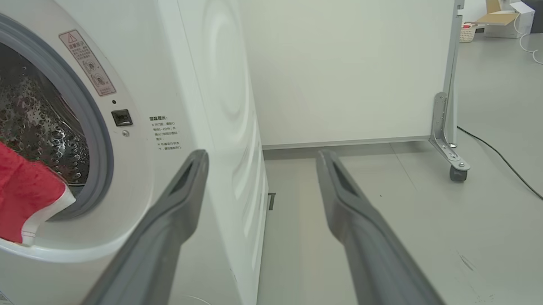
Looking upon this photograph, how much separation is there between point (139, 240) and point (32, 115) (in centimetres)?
73.7

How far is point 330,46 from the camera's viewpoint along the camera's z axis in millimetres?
844

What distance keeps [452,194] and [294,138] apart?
1.634 ft

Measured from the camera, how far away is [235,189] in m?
0.481

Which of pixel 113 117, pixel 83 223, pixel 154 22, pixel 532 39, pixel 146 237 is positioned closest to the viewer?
pixel 146 237

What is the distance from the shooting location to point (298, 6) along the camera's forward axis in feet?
2.614

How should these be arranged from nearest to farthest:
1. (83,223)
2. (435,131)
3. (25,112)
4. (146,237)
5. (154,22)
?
(146,237) → (154,22) → (83,223) → (25,112) → (435,131)

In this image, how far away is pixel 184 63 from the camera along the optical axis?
0.305m

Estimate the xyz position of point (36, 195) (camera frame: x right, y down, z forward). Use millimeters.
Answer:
(-288, 53, 312)

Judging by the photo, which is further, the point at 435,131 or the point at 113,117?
the point at 435,131

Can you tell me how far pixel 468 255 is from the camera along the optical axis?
0.639m

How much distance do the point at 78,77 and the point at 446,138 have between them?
1035 mm

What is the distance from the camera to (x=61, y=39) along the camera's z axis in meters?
0.288

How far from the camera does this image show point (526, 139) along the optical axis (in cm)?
101.9

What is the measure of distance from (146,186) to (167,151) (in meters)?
0.074

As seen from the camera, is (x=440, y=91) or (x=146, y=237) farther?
(x=440, y=91)

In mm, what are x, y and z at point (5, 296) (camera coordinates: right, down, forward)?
(-557, 303, 516)

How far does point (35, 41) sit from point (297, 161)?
2.862ft

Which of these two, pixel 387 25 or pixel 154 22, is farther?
pixel 387 25

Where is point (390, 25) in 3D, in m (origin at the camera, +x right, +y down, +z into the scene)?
(0.334, -0.363, 0.813)

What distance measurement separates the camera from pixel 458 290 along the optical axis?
0.573 meters

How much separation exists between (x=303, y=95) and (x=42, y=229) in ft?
2.481

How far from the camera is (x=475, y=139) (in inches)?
41.99
